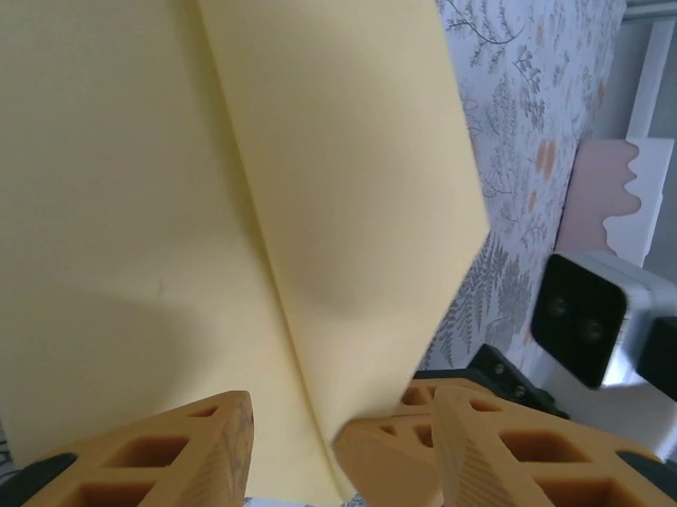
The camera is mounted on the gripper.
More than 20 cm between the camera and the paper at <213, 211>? no
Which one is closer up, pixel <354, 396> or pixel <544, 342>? pixel <354, 396>
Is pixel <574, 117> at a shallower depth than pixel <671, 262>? yes
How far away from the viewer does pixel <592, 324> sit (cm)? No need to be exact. ~15 cm
